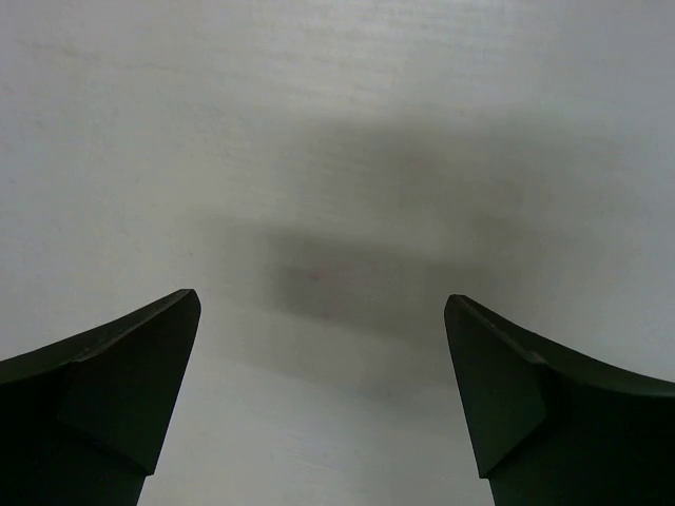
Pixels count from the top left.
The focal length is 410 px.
Give me the direct distance from the point at <464, 431> to the point at <319, 105>. In meters, please. 0.182 m.
How far is the point at <564, 69> from me, looking through this camera? In meters, please. 0.149 m.
farther from camera: the point at <400, 347> or the point at <432, 173>? The point at <400, 347>.
The point at <354, 114> nearer to the lens than the point at <464, 431>? Yes.
The point at <230, 472> nearer to the lens than the point at <319, 105>? No.
From the point at <564, 69>, how far is the point at <230, 472>? In meters, please. 0.290 m.
